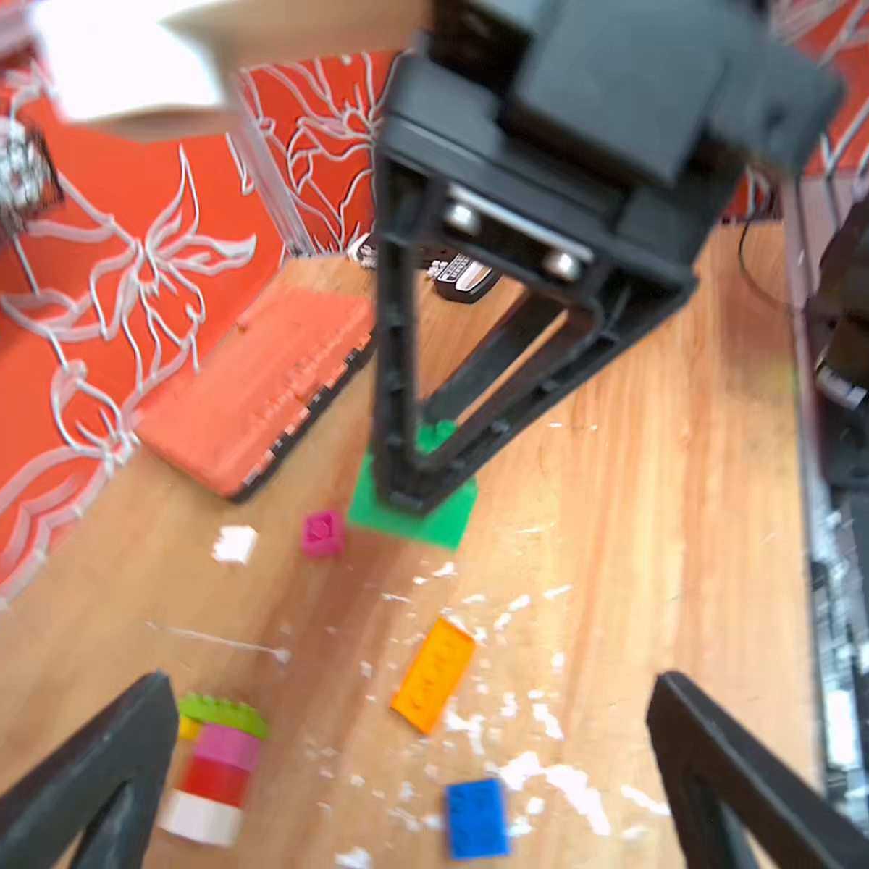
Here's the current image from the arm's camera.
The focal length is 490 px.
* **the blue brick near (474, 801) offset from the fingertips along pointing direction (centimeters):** 10
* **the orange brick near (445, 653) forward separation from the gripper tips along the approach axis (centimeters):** 18
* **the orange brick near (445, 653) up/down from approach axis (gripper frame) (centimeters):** down by 21
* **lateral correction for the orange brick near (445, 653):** right
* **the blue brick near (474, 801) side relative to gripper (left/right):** right
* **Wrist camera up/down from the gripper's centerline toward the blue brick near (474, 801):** down
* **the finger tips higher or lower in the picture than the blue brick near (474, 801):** higher
